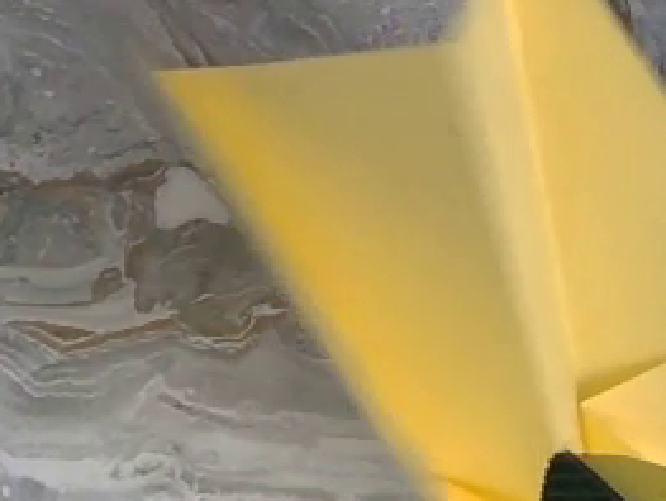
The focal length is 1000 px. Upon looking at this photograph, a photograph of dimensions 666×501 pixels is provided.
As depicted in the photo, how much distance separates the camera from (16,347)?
0.786 feet

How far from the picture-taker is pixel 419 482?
0.291 m

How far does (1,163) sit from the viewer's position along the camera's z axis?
0.248 meters

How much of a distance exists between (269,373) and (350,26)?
0.381 ft

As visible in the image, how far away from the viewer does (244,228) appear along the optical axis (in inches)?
11.06

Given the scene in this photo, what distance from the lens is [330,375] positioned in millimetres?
284

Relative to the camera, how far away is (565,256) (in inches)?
8.38

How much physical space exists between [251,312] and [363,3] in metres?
0.113

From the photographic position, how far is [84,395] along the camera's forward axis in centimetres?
24.6

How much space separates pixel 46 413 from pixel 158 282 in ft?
0.149

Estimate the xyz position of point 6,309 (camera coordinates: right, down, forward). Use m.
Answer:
(-0.081, 0.015, 0.240)

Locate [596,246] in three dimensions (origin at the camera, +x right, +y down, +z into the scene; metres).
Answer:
(0.053, -0.001, 0.214)

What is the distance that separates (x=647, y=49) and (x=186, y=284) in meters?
0.216

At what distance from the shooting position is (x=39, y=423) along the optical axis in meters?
0.239
